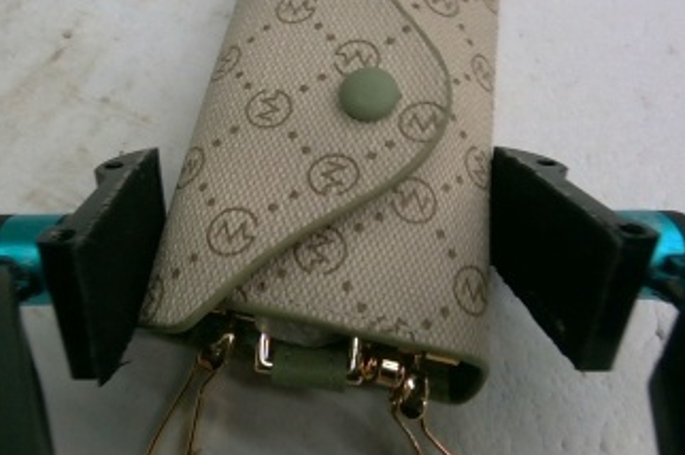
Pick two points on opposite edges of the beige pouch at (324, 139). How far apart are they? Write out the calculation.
Real span ~ 5.6 cm
Edges: (202, 111), (488, 178)
Apparent span = sqrt((488 - 202)**2 + (178 - 111)**2) = 294 px
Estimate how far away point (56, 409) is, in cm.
8.8
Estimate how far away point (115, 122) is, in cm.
11.4
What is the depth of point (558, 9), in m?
0.135
